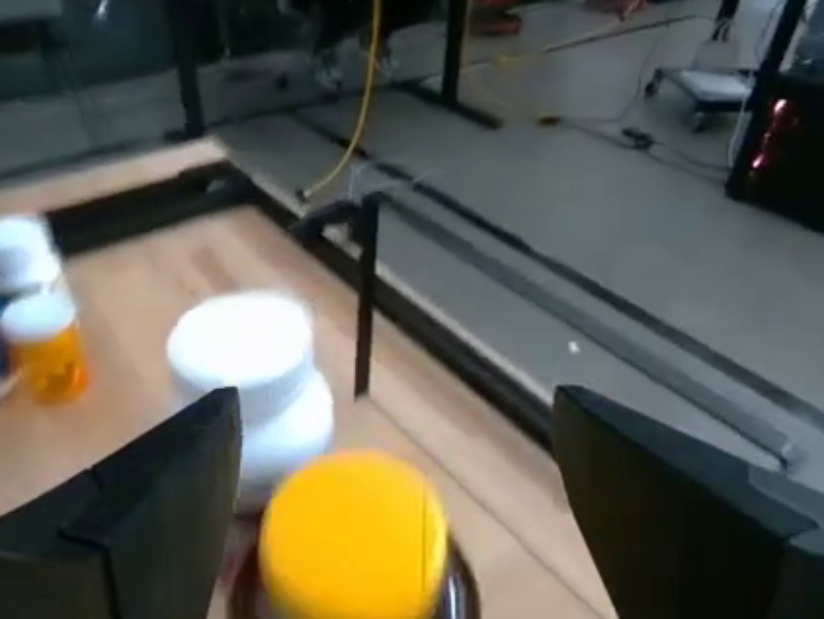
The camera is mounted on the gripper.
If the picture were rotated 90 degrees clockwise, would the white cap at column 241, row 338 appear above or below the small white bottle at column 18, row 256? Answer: below
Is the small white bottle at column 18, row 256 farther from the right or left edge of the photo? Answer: right
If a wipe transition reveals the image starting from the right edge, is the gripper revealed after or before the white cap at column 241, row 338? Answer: before
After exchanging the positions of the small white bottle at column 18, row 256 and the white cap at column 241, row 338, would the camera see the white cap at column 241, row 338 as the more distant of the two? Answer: yes
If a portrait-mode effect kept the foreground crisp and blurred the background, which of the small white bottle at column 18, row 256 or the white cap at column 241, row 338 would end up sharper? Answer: the white cap
